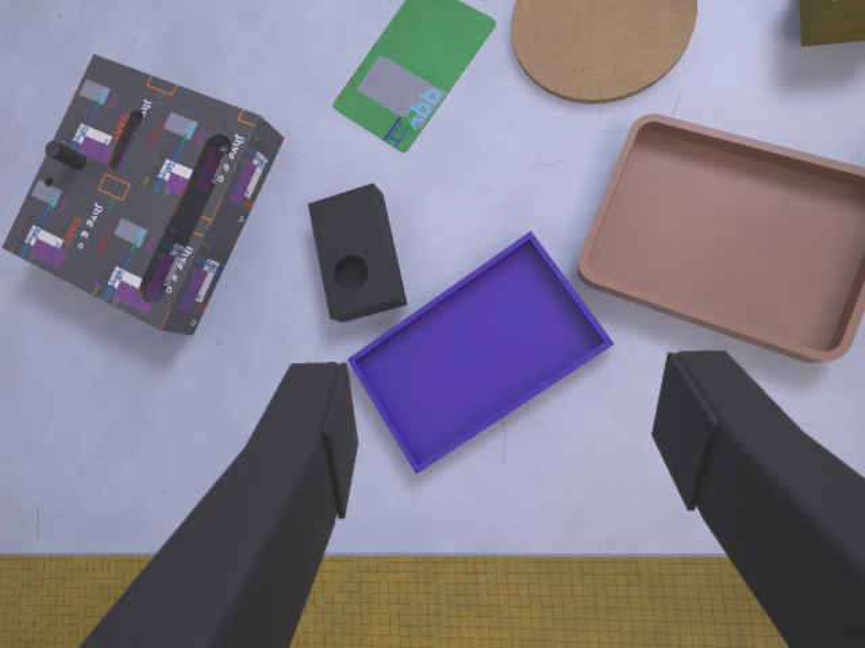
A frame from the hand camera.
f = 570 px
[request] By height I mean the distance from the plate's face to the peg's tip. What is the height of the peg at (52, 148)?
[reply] Approx. 1.8 centimetres.
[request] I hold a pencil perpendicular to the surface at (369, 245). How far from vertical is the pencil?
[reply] Approx. 0°.
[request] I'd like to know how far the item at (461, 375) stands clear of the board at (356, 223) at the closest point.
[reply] Approx. 0.8 centimetres.
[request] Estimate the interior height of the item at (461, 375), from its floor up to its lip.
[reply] Approx. 0.8 centimetres.
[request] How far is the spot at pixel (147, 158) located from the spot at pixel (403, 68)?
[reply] Approx. 14.8 centimetres.
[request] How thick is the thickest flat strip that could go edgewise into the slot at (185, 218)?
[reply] Approx. 1.7 centimetres.
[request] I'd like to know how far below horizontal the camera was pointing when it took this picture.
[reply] Approx. 75°.
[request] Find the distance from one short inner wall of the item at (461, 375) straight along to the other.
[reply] Approx. 10.5 centimetres.
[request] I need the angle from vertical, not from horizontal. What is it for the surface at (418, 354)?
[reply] Approx. 90°.
